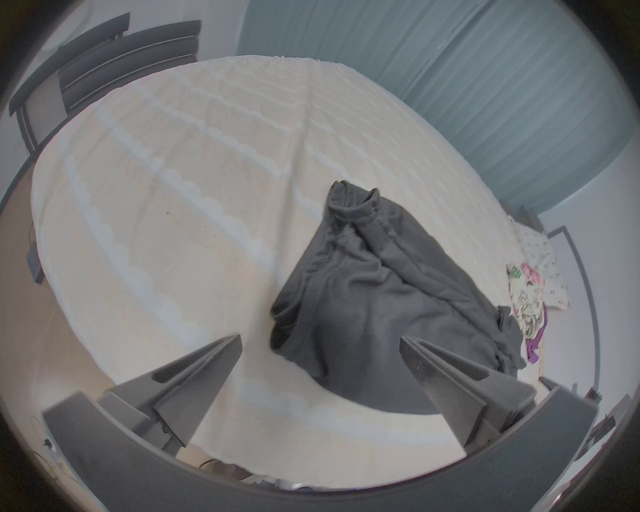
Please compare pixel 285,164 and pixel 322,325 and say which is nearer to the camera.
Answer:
pixel 322,325
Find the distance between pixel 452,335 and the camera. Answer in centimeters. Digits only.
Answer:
15.9
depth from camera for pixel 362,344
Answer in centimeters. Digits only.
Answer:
12.2
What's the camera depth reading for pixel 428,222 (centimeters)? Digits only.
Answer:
24.8
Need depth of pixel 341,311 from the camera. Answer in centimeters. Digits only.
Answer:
12.8
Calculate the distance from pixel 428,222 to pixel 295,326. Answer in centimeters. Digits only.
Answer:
25.5
